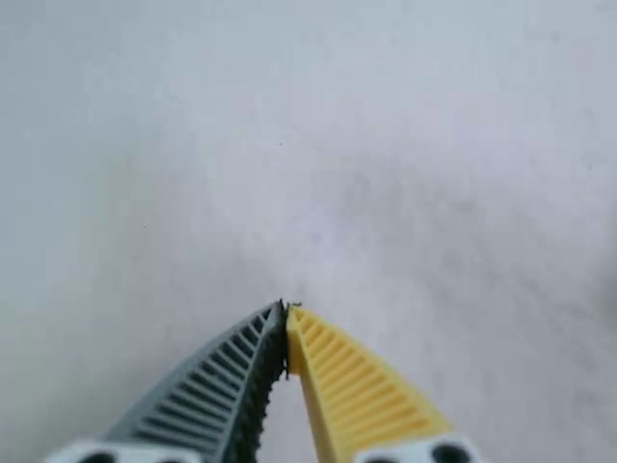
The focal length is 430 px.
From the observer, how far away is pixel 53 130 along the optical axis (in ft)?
0.720

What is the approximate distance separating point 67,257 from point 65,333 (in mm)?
34

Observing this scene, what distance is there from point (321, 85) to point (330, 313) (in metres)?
0.126

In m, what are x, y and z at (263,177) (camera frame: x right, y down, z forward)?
(-0.021, -0.027, 0.206)

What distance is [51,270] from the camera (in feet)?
0.604

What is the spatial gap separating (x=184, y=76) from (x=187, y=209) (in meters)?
0.085

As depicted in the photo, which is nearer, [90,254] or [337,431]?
[337,431]

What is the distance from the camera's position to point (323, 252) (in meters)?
0.188

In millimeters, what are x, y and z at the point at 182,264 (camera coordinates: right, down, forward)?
(-53, 13, 185)

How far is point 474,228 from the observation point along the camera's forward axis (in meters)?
0.193

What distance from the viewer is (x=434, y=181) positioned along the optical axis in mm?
205

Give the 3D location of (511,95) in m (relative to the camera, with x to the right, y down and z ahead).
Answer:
(0.107, -0.073, 0.230)

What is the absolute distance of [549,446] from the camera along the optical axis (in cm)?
15.3

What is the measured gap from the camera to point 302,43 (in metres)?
0.249

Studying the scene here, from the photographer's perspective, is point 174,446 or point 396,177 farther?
point 396,177

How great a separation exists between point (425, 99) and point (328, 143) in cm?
5.9

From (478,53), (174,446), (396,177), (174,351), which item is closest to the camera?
(174,446)

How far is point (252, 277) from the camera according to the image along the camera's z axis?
183 mm

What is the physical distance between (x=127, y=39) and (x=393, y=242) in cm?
19.2

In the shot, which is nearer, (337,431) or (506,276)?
(337,431)

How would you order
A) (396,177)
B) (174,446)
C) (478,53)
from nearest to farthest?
(174,446), (396,177), (478,53)

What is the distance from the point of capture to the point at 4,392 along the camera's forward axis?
16.1 centimetres
